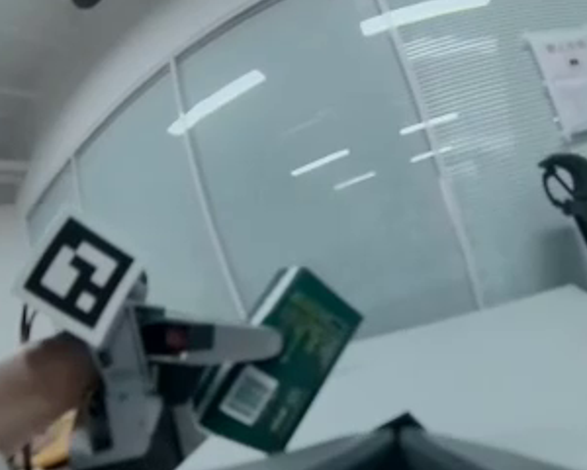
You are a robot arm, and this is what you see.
Out of the spot at pixel (276, 359) and pixel (400, 116), which is closer in? Answer: the spot at pixel (276, 359)
Pick the farther one: pixel (202, 326) or pixel (507, 87). Answer: pixel (507, 87)
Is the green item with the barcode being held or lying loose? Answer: Held
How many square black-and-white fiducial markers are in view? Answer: One
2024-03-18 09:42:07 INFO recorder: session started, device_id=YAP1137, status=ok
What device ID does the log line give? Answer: The device ID in the log line is YAP1137.
Pixel (202, 326) is how far from the spot at pixel (276, 359)? Roughly is fine. Write numbers in words. Answer: seven centimetres
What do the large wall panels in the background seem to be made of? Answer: Frosted glass
